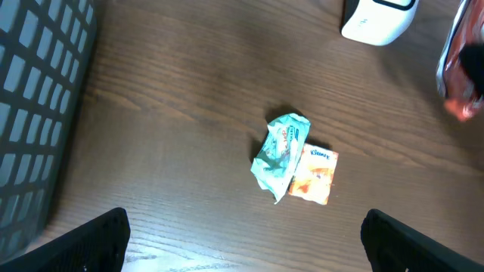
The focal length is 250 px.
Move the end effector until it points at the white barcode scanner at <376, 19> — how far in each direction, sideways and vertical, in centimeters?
right 19.5 centimeters, up 7.0 centimeters

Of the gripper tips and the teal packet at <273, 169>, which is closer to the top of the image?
the teal packet at <273, 169>

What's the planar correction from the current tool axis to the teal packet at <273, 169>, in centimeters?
right 3.8 centimeters, down 10.4 centimeters

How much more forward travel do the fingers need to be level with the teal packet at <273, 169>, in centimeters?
19.3 centimeters

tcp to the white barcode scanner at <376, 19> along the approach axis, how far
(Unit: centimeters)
32.6 centimeters

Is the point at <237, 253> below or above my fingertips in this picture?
below

